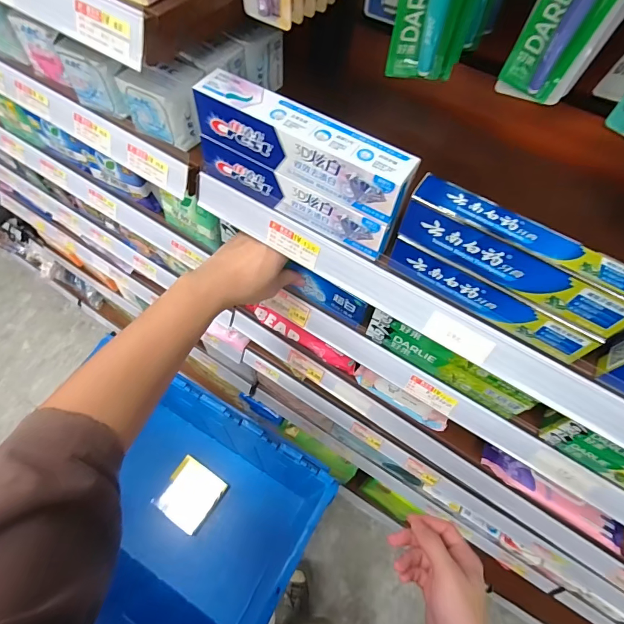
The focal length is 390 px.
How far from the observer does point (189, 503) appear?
3.371 ft

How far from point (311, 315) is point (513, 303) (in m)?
0.274

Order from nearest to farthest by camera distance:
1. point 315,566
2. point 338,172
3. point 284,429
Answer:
point 338,172, point 284,429, point 315,566

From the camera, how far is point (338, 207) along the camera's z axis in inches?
14.20

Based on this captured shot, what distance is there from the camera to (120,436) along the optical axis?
0.355 metres

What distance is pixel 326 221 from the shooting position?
0.382 m

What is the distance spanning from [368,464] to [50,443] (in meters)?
0.937

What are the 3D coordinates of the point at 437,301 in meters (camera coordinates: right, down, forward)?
(0.119, -0.010, 0.368)

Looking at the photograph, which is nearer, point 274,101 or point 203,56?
point 274,101

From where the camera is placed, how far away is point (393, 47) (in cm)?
28.9

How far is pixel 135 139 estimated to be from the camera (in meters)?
0.461

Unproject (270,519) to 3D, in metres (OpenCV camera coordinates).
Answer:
(-0.112, 0.561, 1.047)

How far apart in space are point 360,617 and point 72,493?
143.6cm

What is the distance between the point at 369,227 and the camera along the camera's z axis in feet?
1.173

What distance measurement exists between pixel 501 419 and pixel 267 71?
517 mm

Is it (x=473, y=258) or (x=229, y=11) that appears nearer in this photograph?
(x=473, y=258)

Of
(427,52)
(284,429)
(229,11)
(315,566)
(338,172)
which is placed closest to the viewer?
(427,52)

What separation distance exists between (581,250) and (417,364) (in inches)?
9.51

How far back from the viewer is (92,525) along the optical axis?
0.303 metres

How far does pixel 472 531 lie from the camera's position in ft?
3.340

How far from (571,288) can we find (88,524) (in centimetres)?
40.7

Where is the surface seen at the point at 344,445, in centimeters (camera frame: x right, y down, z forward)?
(9.2, 37.8, 110.2)

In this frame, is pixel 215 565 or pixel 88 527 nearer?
pixel 88 527
